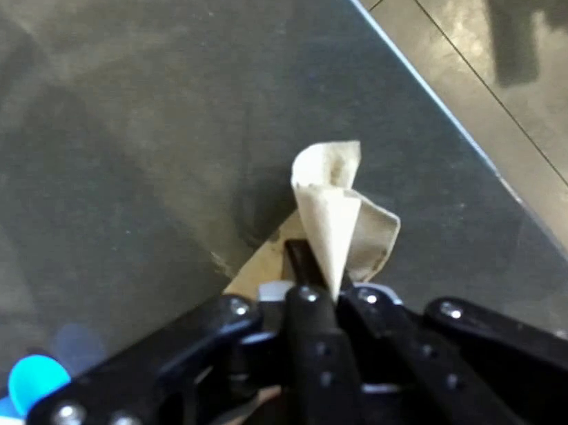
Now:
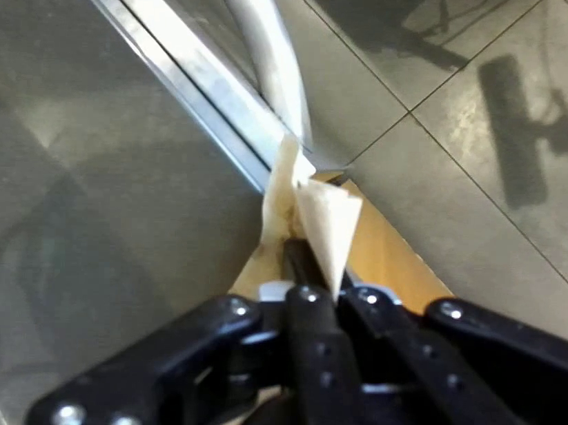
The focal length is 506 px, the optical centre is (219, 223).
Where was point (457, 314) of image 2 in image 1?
on the gripper
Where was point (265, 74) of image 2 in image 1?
out of view
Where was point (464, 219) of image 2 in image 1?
[452, 101]
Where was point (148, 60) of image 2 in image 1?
out of view
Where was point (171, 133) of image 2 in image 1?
out of view
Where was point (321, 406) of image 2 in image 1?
on the gripper
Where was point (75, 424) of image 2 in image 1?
on the gripper
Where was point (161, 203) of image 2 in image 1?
out of view
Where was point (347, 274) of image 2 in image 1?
on the gripper
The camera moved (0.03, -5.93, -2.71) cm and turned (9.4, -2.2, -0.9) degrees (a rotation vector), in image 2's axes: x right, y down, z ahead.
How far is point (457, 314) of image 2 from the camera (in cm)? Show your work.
Same point in image 1: it moves with the camera, so can't triangulate
Estimated depth ≈ 11.8 cm
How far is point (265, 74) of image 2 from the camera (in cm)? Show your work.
Same point in image 1: out of view, so can't triangulate
Estimated depth ≈ 27.3 cm
